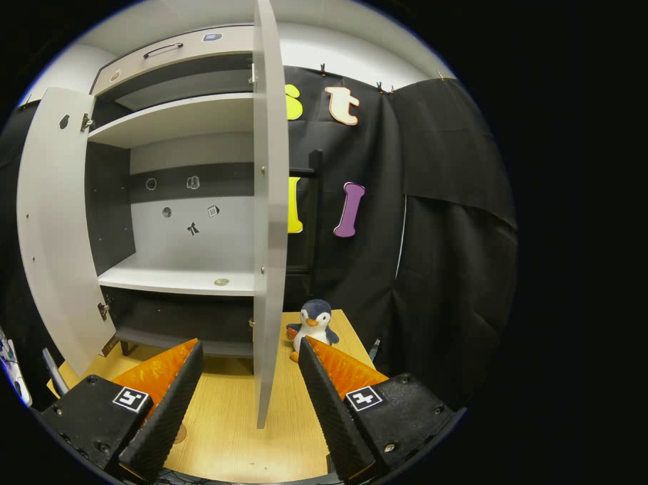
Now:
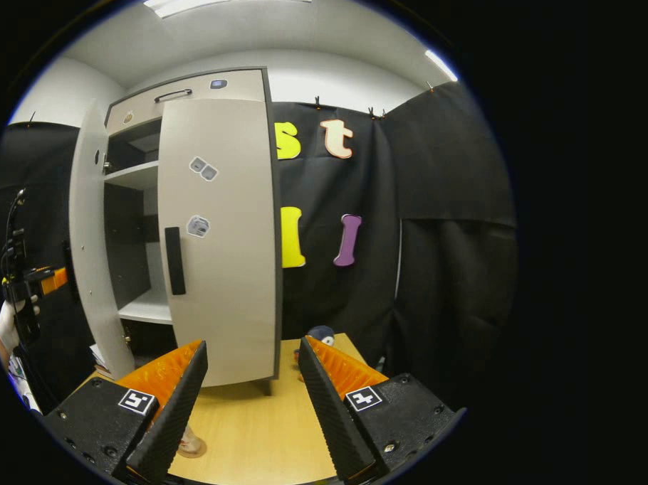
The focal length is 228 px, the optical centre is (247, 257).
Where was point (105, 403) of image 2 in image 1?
on the gripper
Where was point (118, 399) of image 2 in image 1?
on the gripper
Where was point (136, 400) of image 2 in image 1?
on the gripper
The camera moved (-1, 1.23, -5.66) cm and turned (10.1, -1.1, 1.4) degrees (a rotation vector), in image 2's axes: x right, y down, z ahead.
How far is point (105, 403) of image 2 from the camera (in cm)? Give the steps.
Match in image 1: it moves with the camera, so can't triangulate
Estimated depth ≈ 5.5 cm
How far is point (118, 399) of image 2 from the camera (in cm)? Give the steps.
Match in image 1: it moves with the camera, so can't triangulate
Estimated depth ≈ 6.1 cm
